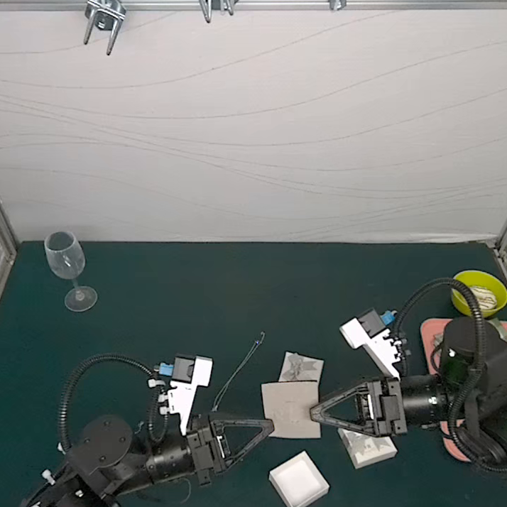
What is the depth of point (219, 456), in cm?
61.7
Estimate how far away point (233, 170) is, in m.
1.12
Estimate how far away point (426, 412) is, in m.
0.60
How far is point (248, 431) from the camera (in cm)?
63.2
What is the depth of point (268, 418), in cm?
64.0
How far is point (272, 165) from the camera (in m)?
1.10
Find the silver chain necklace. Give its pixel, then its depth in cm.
(231, 378), 101.2 cm
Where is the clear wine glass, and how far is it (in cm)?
(64, 251), 98.8 cm
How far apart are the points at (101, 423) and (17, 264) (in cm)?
77.7
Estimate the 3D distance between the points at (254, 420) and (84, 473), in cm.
20.7
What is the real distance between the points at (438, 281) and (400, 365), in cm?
12.6
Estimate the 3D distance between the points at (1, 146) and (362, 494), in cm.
95.6
